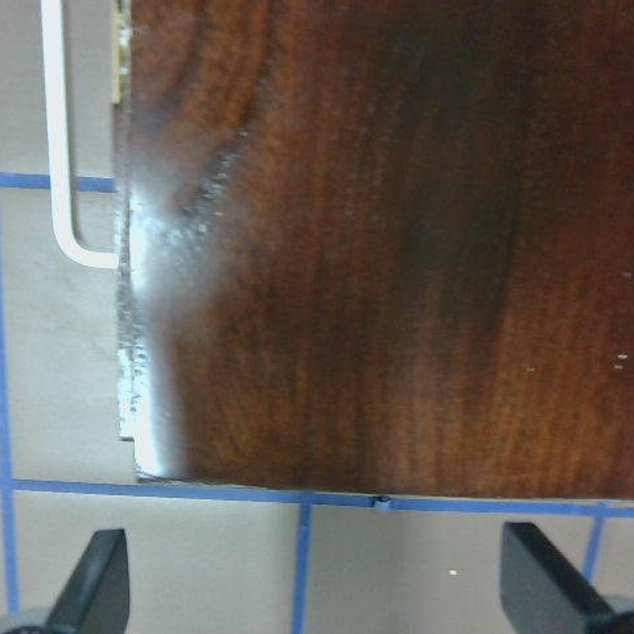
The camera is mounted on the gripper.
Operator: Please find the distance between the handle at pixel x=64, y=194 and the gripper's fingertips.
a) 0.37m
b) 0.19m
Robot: b
